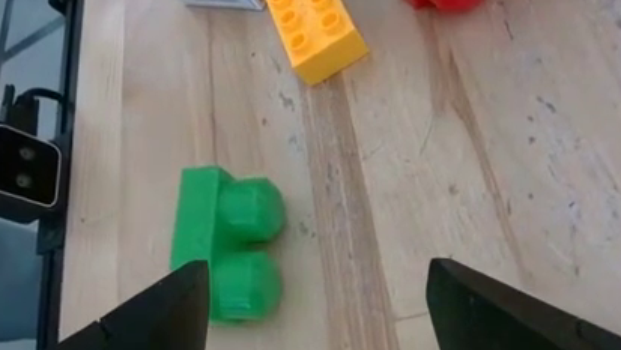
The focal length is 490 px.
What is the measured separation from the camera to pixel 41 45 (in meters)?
1.99

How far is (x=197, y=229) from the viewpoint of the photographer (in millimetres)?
192

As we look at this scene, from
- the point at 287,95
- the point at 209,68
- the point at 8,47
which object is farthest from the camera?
the point at 8,47

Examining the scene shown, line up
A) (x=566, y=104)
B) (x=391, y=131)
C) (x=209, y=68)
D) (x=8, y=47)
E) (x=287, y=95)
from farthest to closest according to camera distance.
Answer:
1. (x=8, y=47)
2. (x=209, y=68)
3. (x=287, y=95)
4. (x=391, y=131)
5. (x=566, y=104)

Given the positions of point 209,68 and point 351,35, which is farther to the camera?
point 209,68

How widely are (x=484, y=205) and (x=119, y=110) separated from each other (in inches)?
8.67

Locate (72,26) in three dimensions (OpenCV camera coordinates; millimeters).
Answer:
(-179, -112, 356)

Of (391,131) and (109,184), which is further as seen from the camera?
(109,184)

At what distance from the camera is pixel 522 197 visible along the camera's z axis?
17.6 cm

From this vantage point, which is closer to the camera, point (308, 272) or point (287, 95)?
point (308, 272)

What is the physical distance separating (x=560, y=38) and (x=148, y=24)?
237mm

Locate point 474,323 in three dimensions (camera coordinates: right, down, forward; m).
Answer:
(0.028, 0.026, 0.086)

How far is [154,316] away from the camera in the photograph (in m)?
0.07

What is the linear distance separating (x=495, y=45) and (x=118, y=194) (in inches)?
8.04

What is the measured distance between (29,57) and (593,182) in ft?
7.53

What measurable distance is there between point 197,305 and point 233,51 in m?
0.20

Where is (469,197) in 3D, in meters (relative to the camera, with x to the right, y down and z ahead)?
(0.058, 0.009, 0.183)

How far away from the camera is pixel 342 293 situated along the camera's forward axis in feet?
0.63

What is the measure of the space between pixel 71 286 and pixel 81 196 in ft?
0.18

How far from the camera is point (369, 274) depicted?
18.9cm

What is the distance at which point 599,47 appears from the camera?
0.18 meters

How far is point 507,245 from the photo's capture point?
6.77 inches

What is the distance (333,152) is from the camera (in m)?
0.22
